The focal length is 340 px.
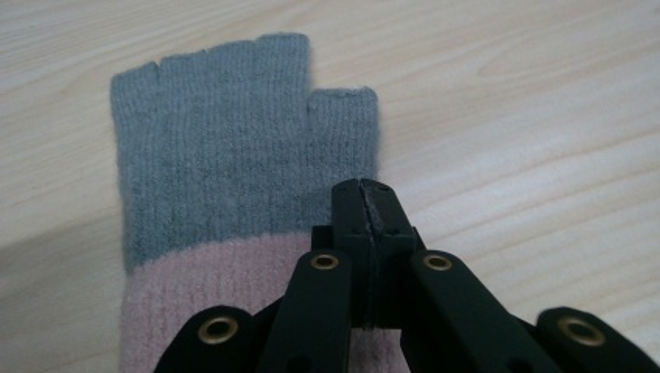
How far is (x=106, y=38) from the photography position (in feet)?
0.580

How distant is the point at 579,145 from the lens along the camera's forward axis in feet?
0.438

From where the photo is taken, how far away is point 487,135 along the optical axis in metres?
0.138

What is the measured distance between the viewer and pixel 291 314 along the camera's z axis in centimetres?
5.6

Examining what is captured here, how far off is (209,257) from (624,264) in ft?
0.471

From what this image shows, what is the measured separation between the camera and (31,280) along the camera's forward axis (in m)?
0.124

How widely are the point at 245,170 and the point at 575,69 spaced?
0.151 meters

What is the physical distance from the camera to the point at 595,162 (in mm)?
130

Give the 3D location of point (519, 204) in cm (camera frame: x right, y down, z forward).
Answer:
(7.0, 0.7, 12.4)

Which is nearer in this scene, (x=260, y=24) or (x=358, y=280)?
(x=358, y=280)

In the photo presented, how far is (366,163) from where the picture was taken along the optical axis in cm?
13.3

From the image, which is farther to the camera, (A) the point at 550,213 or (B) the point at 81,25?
(B) the point at 81,25

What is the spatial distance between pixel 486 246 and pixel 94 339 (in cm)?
13.8

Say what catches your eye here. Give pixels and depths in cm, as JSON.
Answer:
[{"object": "grey-and-pink fingerless knit glove", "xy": [210, 163], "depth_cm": 13.5}]

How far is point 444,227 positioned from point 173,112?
0.122 m

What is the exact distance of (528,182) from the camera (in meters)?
0.128

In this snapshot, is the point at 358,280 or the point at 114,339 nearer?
the point at 358,280

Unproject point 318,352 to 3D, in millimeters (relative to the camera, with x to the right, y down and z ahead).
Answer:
(-2, 24, 49)
